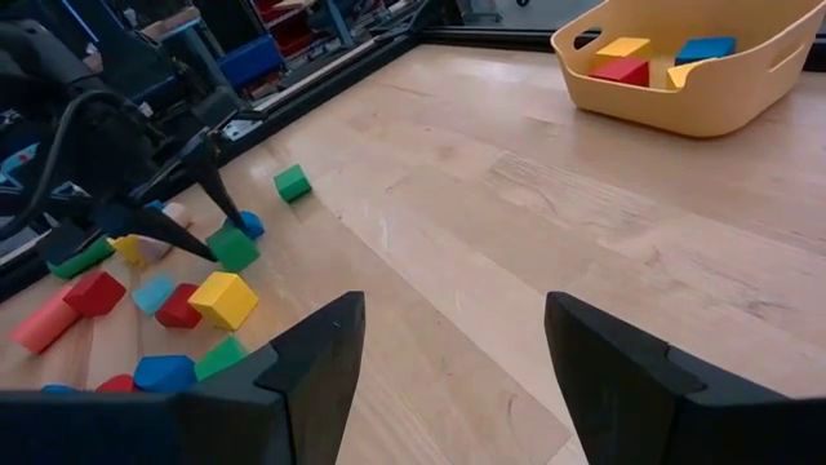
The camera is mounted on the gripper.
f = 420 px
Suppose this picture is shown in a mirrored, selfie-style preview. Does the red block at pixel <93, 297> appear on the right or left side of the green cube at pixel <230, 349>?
right

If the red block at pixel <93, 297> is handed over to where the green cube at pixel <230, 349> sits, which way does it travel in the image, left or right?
right

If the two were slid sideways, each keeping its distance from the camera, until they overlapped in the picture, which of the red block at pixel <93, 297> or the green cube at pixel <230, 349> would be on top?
the green cube

